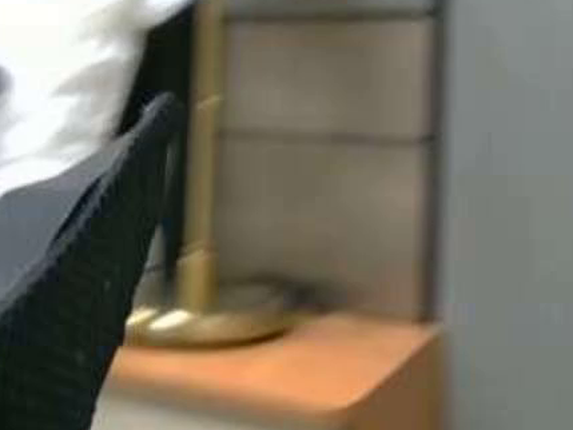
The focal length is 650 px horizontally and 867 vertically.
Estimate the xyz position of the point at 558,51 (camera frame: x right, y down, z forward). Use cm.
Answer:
(36.2, -16.3, 81.7)

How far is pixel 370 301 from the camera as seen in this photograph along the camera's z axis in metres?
0.962

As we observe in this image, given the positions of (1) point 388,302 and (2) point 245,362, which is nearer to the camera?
(2) point 245,362

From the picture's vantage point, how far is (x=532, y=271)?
2.767 ft

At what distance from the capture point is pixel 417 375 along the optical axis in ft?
2.620

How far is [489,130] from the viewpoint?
34.15 inches

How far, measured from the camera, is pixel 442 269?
0.907m

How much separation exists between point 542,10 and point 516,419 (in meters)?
0.417

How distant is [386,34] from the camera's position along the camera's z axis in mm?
933

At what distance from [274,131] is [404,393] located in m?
0.401

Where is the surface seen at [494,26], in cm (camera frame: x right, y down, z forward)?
(28.6, -19.5, 85.7)

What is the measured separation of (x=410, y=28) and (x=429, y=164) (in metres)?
0.149

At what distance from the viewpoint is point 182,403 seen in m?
0.681

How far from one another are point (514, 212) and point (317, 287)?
310 mm

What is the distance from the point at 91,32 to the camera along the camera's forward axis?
987 mm

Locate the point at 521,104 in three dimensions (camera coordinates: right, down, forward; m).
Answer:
(0.318, -0.112, 0.844)

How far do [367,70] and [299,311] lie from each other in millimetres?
283

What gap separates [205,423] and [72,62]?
1.573 feet

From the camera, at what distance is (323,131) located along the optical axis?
990mm

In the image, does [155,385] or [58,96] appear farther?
[58,96]
